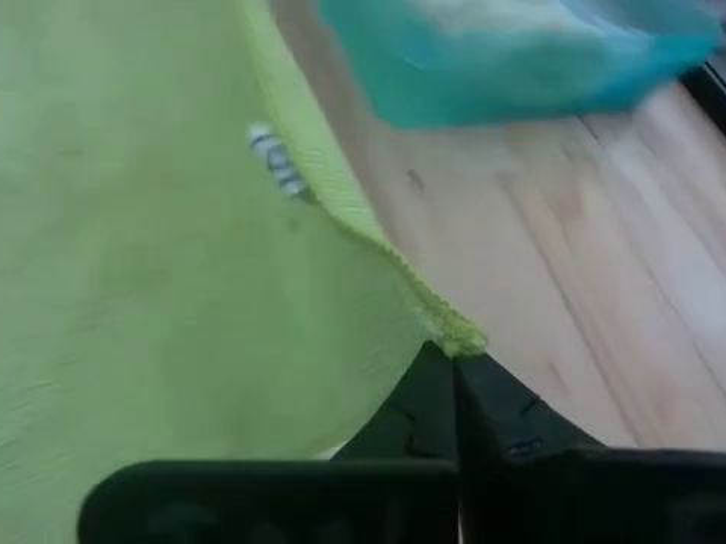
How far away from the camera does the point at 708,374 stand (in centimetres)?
24.8

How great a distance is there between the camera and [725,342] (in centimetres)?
26.3

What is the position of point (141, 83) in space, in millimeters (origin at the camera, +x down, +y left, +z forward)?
(-91, 106, 243)

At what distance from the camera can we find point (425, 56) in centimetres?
24.9

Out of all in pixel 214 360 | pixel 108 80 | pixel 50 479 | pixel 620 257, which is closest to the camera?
pixel 50 479

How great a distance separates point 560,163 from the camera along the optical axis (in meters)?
0.304

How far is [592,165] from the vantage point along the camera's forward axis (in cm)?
31.2

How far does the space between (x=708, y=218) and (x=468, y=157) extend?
0.591ft

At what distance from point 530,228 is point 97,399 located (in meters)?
0.216

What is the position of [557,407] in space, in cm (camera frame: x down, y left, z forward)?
(6.0, -8.7, 21.4)

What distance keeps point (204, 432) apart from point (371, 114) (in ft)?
0.622

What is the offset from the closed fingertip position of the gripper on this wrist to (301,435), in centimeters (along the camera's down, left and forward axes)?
(4.0, 3.9, 7.0)

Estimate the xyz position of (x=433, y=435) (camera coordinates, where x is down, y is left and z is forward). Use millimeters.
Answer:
(21, -9, 64)

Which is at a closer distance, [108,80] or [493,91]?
[108,80]

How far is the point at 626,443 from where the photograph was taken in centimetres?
21.4

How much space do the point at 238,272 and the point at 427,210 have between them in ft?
0.334

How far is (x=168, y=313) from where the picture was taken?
19.0 cm

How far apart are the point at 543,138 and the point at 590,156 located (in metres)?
0.035

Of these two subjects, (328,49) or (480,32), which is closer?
(480,32)

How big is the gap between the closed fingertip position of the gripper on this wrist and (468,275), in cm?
13.5

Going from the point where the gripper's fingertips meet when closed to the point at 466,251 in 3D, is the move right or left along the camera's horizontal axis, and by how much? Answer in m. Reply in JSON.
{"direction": "right", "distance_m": 0.035}

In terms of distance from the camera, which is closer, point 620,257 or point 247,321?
point 247,321

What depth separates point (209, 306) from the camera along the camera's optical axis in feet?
0.639

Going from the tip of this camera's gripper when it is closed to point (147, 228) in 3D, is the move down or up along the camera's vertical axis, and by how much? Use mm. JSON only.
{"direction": "up", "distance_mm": 36}

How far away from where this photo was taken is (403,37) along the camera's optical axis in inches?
9.70

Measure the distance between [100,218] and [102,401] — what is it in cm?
7.5

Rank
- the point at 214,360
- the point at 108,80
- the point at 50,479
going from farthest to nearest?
the point at 108,80
the point at 214,360
the point at 50,479
